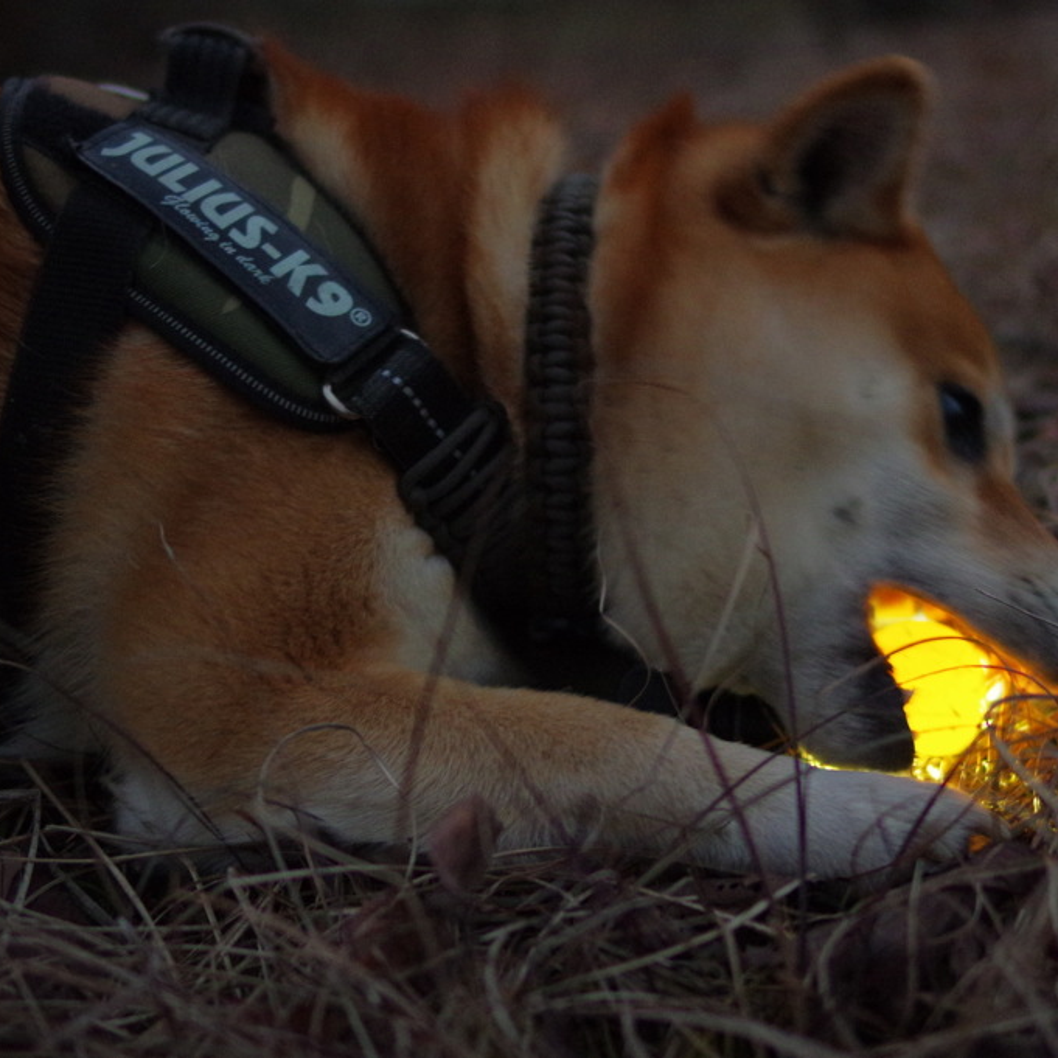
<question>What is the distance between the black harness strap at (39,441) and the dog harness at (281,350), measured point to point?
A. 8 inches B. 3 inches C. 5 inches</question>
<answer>B</answer>
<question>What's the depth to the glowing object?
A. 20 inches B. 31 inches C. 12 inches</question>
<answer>A</answer>
